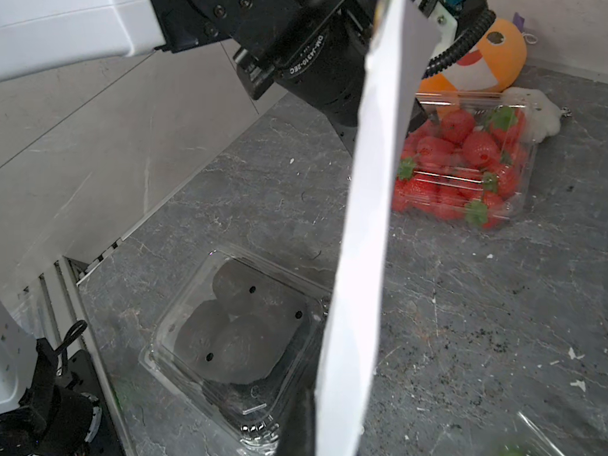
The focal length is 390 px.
How big is the sideways gap from the hand to the strawberry box at (x=465, y=168), and which way? (in cm) Return JSON. Positive means right.
Answer:
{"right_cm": 16.3}
Along the approach vector, what's the offset from the TCP to the strawberry box at (x=465, y=168)? (in cm) Return JSON.
Answer:
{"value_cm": 35.3}
